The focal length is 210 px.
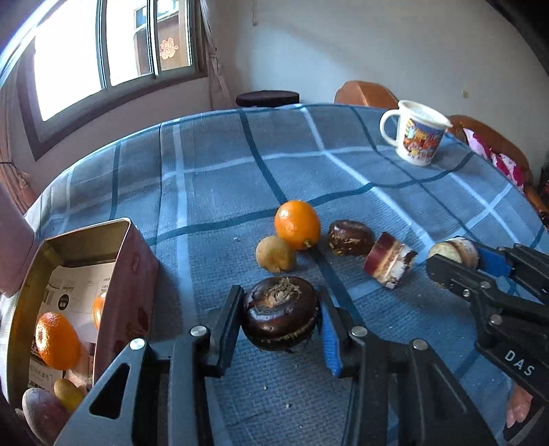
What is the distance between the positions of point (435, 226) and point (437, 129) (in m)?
0.18

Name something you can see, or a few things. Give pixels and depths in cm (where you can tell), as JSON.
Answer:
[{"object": "dark brown water chestnut", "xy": [279, 312]}, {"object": "small tan fruit", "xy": [274, 254], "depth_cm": 14.3}, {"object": "open pink tin", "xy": [133, 268], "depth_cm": 11.9}, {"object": "blue checked tablecloth", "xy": [223, 172], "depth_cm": 24.7}]

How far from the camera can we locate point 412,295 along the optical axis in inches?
5.28

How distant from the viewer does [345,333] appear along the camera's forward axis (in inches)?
2.98

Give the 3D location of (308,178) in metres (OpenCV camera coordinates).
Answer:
(0.038, -0.068, 0.240)

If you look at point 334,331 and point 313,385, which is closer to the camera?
point 334,331

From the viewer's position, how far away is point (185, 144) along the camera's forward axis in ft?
0.85

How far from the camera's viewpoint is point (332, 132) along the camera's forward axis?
30.7 centimetres

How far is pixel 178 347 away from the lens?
64 millimetres

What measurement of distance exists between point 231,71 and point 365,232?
2.62 metres

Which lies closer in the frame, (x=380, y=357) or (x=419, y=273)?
(x=380, y=357)

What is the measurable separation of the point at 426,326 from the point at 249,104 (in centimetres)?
207.8

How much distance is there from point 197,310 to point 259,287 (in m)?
0.06

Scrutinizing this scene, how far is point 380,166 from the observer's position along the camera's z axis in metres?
0.27

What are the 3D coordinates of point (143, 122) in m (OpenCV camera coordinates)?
(-0.925, -0.791, 1.095)

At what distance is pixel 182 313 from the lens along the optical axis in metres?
0.13

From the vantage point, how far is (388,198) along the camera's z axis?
203 mm

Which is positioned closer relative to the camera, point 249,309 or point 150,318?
point 249,309
